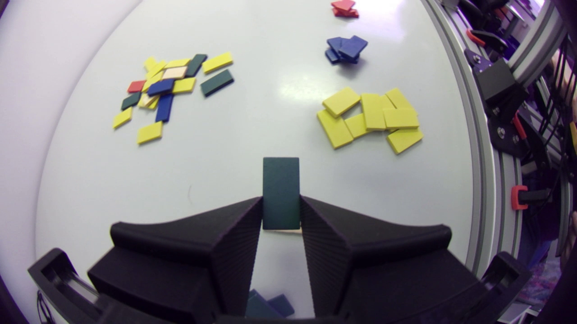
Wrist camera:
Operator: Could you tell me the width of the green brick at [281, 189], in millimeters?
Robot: about 26 mm
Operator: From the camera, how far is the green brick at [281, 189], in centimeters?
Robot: about 14.2 cm
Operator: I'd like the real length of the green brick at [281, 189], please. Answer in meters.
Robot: about 0.053 m
